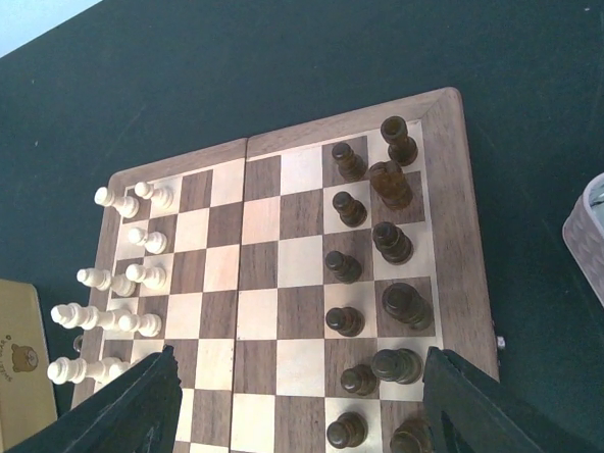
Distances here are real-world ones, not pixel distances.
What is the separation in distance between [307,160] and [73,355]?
0.262 metres

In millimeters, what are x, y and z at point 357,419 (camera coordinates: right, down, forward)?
(27, 95, 195)

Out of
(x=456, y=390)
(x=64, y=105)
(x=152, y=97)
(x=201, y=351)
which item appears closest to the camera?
(x=456, y=390)

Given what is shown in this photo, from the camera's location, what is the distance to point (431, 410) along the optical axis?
0.295 feet

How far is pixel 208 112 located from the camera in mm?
353

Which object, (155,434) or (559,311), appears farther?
(559,311)

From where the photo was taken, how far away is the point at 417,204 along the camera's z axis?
0.733 feet

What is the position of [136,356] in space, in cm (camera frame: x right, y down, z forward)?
(-11.6, 9.1, 27.3)

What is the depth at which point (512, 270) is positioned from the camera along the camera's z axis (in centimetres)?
21.6

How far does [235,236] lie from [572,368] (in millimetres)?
200

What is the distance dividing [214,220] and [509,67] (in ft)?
0.703

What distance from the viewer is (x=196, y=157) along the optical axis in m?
0.306

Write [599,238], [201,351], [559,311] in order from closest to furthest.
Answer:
[599,238]
[559,311]
[201,351]

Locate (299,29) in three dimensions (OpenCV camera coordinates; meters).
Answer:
(-0.002, -0.167, 0.338)

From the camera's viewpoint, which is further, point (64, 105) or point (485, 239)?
point (64, 105)

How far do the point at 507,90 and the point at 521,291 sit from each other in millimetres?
123

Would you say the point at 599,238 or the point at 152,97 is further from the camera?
the point at 152,97

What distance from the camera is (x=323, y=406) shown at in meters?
0.210

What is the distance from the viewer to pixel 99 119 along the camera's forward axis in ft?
1.391

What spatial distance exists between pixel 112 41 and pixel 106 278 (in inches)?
12.94

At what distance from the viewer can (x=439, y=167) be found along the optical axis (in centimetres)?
22.5

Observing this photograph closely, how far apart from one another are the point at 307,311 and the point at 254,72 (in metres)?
0.219

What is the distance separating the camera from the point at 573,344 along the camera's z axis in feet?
0.639
